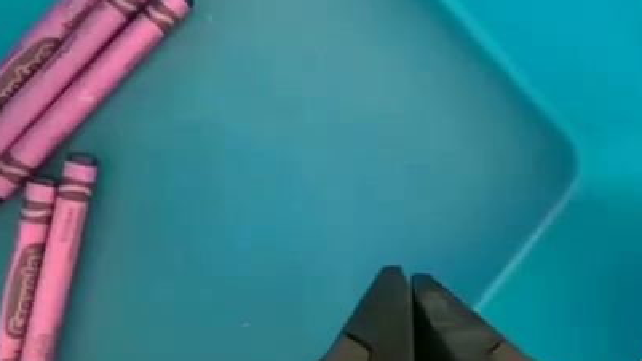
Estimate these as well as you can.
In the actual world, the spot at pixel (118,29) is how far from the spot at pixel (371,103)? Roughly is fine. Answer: 9cm
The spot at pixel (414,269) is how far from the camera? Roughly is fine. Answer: 20cm
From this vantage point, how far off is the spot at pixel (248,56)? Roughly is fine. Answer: 19cm
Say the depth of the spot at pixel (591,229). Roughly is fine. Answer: 20cm
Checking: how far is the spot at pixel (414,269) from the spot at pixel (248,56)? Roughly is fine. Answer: 10cm
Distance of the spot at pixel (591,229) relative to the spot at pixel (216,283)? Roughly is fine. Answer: 15cm
